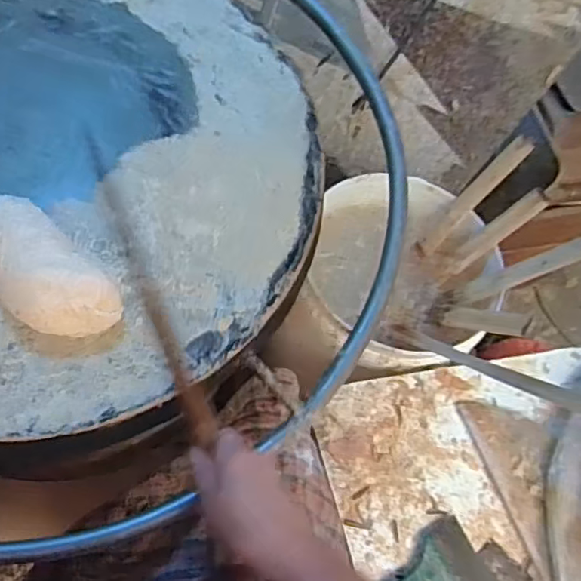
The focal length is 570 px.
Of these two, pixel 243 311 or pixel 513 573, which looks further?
pixel 513 573

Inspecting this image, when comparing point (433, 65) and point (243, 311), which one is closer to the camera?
point (243, 311)

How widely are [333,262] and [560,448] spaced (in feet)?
1.207

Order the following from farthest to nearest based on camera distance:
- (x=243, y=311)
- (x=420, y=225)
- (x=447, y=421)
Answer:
(x=420, y=225) > (x=447, y=421) > (x=243, y=311)

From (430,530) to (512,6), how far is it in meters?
0.685

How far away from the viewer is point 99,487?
92.2cm

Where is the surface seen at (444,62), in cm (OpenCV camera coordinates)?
(20.3, -32.5, 97.6)

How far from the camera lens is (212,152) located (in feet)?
2.054

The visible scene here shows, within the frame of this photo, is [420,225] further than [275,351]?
Yes

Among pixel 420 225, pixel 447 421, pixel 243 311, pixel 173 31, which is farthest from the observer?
pixel 420 225

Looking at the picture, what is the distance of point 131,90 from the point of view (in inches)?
25.20

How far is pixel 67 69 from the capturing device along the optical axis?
2.071 feet

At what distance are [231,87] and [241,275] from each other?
0.236 meters

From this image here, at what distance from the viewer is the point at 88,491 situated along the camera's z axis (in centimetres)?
92.1

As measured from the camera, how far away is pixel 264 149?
647 mm

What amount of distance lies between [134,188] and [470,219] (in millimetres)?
517

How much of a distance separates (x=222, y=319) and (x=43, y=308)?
167mm

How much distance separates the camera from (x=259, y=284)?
1.875 ft

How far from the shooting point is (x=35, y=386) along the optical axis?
1.527 ft

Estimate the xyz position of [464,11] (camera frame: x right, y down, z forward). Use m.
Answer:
(0.215, -0.372, 0.927)

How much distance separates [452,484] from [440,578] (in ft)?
0.372

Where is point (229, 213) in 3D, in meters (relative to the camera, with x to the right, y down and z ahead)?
(-0.069, -0.075, 0.600)

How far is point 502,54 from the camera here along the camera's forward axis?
0.945 metres
